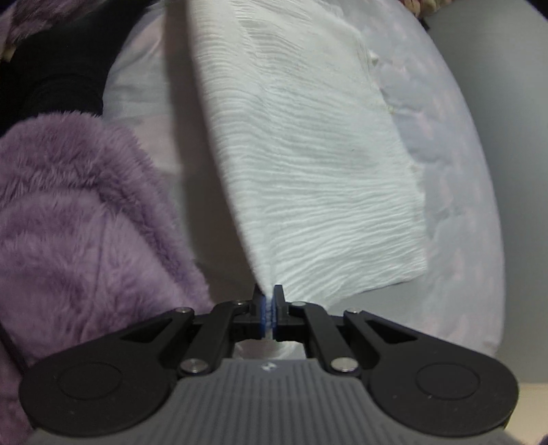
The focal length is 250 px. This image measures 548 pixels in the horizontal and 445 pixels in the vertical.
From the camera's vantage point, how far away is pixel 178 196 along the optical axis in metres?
0.190

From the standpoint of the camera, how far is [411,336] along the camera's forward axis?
0.067m

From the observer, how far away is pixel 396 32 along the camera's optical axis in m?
0.511

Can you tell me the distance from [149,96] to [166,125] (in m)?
0.035

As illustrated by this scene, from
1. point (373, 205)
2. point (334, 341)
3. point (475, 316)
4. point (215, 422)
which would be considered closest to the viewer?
point (215, 422)

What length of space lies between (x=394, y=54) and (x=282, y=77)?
445 millimetres

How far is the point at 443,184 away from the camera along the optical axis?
1.420 feet

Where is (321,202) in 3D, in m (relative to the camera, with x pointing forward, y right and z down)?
(0.222, 0.044, -0.024)

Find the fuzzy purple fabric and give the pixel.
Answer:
[79,223]

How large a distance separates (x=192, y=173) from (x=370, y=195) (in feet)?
0.589

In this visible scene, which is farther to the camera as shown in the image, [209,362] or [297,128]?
[297,128]

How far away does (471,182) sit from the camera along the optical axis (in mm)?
562

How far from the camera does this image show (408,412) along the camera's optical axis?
38mm

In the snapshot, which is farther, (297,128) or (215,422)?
(297,128)

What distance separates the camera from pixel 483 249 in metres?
0.559

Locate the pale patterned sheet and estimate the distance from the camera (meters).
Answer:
[451,170], 0.478 meters

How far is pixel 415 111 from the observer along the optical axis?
0.424 m

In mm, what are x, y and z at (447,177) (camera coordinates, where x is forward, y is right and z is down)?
(454, 386, -113)

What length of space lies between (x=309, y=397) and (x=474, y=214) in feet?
2.420

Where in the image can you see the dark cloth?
(51, 79)
